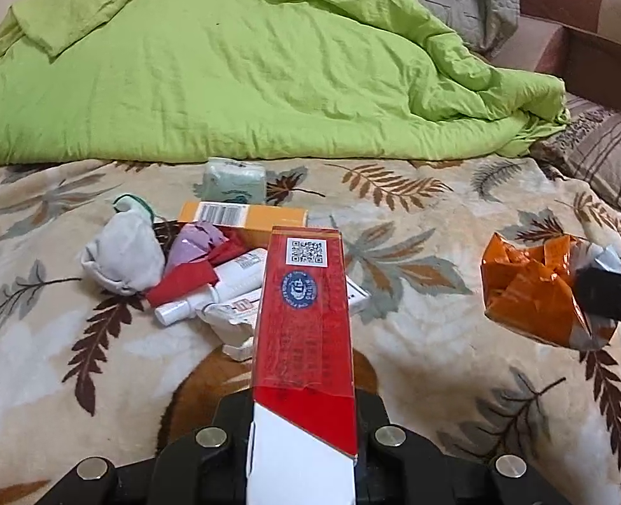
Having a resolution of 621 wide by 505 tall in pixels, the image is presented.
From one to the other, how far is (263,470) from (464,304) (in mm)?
271

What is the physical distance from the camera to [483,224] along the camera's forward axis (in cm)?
43.5

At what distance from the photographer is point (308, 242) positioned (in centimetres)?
11.8

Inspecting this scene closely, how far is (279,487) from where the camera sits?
0.208ft

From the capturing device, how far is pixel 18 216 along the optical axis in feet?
1.171

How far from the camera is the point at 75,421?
6.89 inches

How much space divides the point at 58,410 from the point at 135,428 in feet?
0.168

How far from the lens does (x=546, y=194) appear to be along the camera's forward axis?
52.9 cm

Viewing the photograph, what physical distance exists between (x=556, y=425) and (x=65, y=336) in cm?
33.3

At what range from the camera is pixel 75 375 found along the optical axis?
202 millimetres

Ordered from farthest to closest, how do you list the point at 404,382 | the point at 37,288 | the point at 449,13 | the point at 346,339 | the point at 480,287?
the point at 449,13
the point at 480,287
the point at 37,288
the point at 404,382
the point at 346,339

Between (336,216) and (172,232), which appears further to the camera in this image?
(336,216)

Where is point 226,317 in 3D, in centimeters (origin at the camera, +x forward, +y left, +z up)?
(23.4, 5.1, -4.0)

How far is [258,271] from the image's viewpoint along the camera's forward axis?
284 mm

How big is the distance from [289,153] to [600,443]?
0.502 m

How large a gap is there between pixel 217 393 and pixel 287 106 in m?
0.491

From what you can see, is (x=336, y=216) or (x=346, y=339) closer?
(x=346, y=339)

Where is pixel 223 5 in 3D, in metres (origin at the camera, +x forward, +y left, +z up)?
(0.596, 0.154, 0.449)

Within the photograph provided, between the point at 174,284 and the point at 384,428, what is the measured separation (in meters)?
0.205

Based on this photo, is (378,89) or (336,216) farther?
(378,89)

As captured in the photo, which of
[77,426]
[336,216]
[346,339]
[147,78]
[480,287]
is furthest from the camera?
[147,78]

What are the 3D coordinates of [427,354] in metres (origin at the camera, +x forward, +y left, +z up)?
(0.252, -0.080, -0.069)

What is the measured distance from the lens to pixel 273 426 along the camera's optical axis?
7.3 cm
